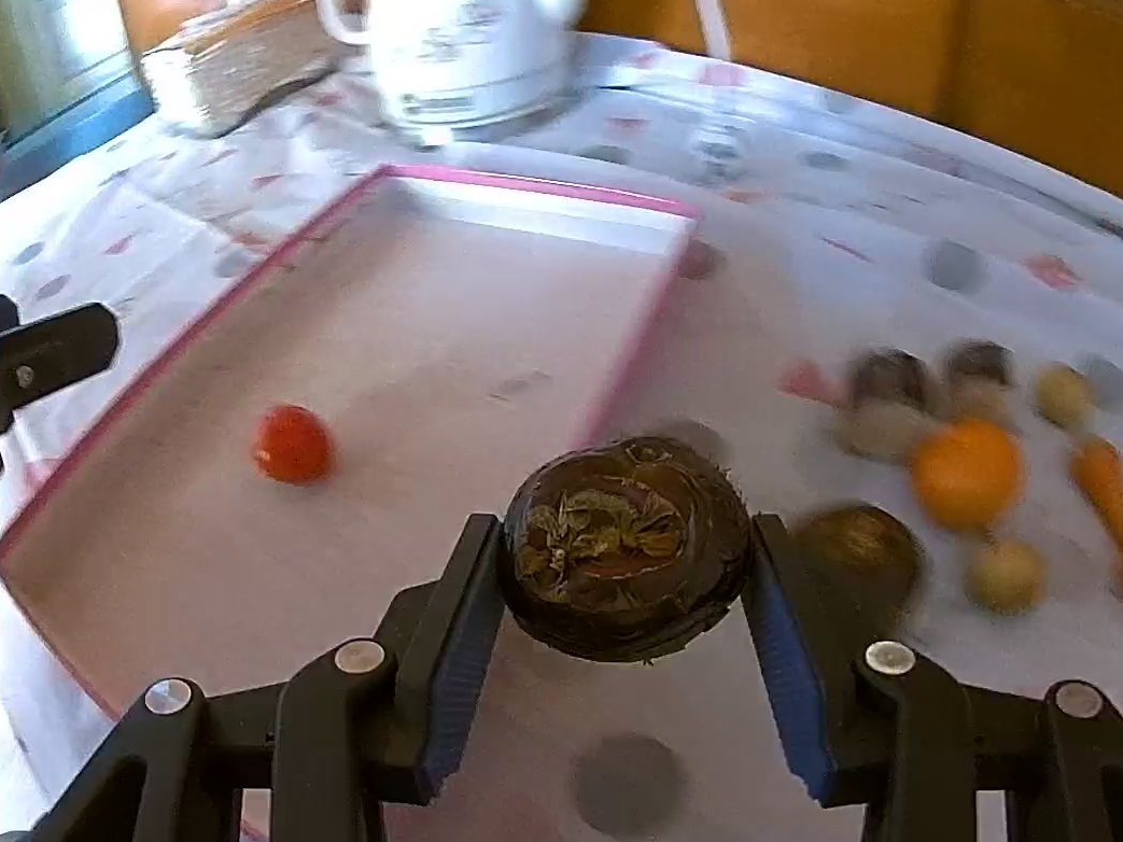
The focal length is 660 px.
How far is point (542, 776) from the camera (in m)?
0.152
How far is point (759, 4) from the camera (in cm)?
44.1
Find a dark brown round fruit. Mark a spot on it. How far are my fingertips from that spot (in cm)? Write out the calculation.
Where the fingertips would meet: at (627, 534), depth ≈ 12.9 cm
Dark brown round fruit: at (627, 550), depth ≈ 9.9 cm
Forward = object depth - fingertip depth = 9.9 - 12.9 = -3.0 cm
Right of the fingertips ≈ 0.0 cm
Down from the fingertips ≈ -0.6 cm
Total distance = √(forward² + right² + down²) = √((-3.0)² + 0.0² + (-0.6)²) = 3.1 cm
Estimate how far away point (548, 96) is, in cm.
45.7
